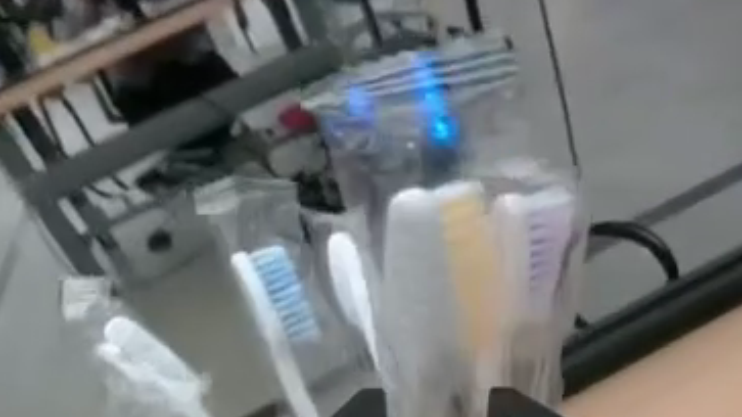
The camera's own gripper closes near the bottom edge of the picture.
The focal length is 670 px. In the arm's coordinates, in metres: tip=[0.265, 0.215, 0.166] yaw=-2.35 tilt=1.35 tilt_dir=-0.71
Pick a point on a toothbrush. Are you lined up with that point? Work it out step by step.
Toothbrush: at (272, 291)
Spot straight below the gripper: below the picture
Error right in the picture ≈ -0.044 m
Error up in the picture ≈ 0.075 m
Picture right, in the arm's axes = (cos(yaw), sin(yaw)) = (cos(-2.35), sin(-2.35)) = (-0.703, -0.711)
Picture up, in the arm's axes = (-sin(yaw), cos(yaw)) = (0.711, -0.703)
Move = error right · picture right + error up · picture up = -0.044 · (-0.703, -0.711) + 0.075 · (0.711, -0.703) = (0.084, -0.021) m
Target = tip + move = (0.265, 0.215) + (0.084, -0.021) = (0.349, 0.194) m
Distance to move = √(0.084² + (-0.021)²) = 0.087 m
Lined up (within 0.02 m)? 0.087 ≥ 0.02, so no
